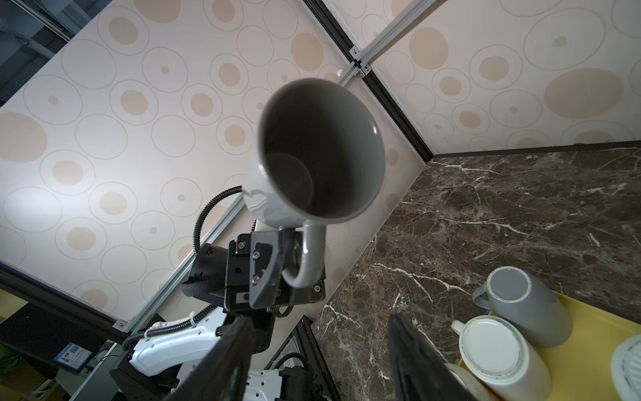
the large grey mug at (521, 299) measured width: 7 cm
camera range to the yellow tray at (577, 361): 30 cm
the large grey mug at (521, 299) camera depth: 30 cm
